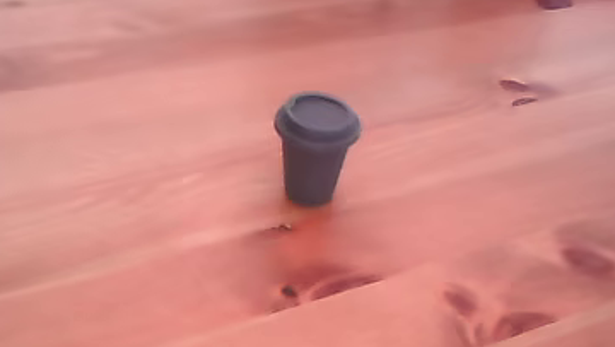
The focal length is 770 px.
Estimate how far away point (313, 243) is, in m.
0.325
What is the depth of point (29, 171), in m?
0.341
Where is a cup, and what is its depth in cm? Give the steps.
Location: (316, 127)
Opposite edges: (287, 195), (330, 96)
Span in pixels = √((330 - 287)² + (195 - 96)²) = 108 px
Real span ≈ 4.6 cm
Distance from the camera = focal length × real span / span in pixels = 770 × 4.6 / 108 = 32.8 cm
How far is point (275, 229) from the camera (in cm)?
32.9
